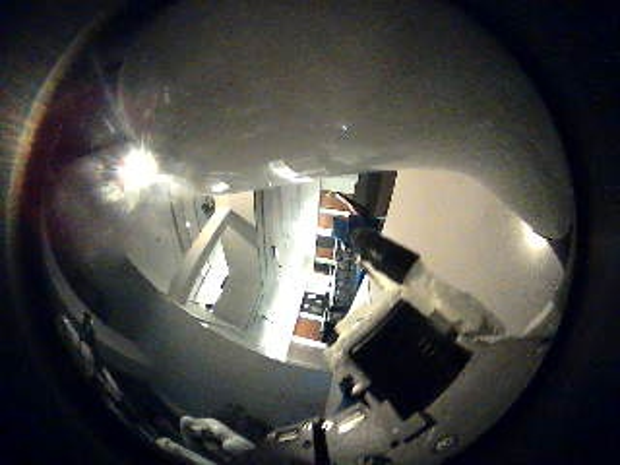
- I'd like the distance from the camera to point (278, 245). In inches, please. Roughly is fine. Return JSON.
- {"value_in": 196}
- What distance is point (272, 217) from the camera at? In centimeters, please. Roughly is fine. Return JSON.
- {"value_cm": 445}
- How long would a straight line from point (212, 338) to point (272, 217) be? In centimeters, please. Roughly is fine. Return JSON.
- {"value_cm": 347}
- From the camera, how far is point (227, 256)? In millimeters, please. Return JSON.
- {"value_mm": 4026}
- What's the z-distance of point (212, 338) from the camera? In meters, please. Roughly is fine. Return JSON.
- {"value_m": 1.72}
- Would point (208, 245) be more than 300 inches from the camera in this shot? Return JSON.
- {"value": false}
